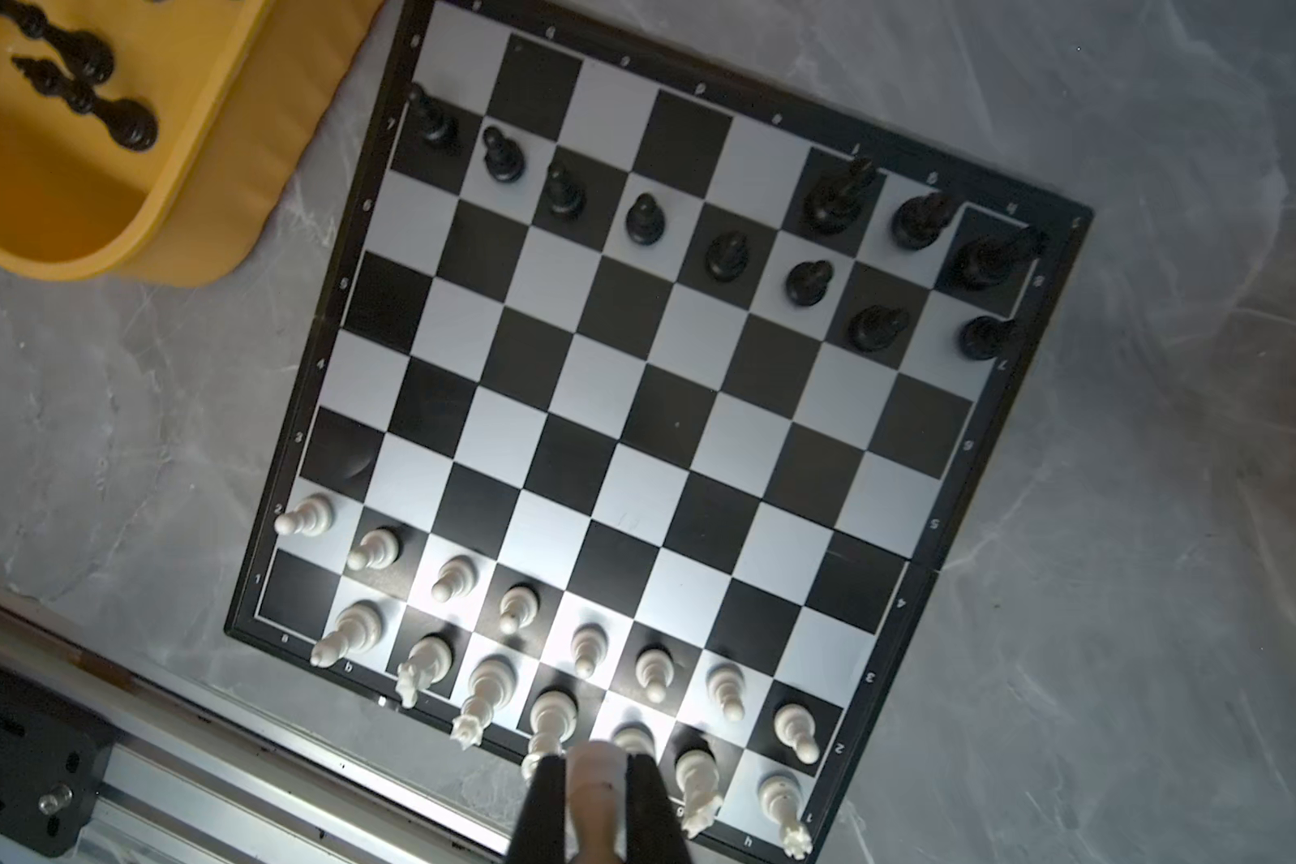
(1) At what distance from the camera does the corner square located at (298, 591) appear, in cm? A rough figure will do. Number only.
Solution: 25
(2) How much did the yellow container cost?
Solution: The photo can't show what the yellow container cost.
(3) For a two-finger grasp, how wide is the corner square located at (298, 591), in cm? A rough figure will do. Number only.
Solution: 3
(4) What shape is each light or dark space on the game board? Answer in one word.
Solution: Square
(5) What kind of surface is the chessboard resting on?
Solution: It is resting on a grey surface with a marble-like pattern.
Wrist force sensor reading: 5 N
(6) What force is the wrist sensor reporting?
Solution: 5 N
